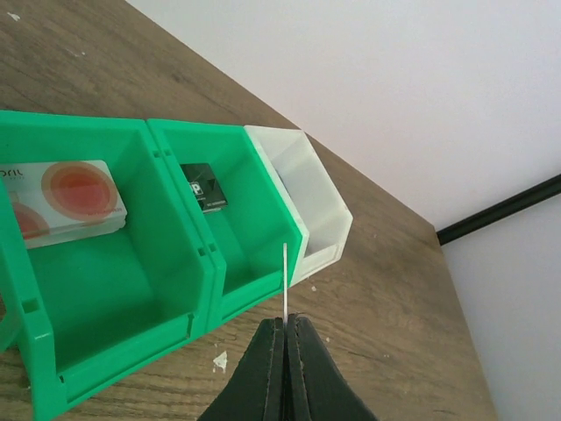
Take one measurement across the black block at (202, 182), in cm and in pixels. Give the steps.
True size ≈ 5.8 cm
Opposite edges: (194, 164), (216, 210)
Size in pixels = √((216 - 194)² + (210 - 164)²) = 51 px
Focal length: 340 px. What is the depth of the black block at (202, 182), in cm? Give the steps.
Depth = focal length · true size / size in pixels = 340 · 5.8 / 51 = 38.7 cm
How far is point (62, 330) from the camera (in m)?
0.24
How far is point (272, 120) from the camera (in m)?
0.60
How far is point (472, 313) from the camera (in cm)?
79.5
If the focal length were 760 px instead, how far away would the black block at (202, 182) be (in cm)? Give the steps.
Depth = focal length · true size / size in pixels = 760 · 5.8 / 51 = 86.4 cm
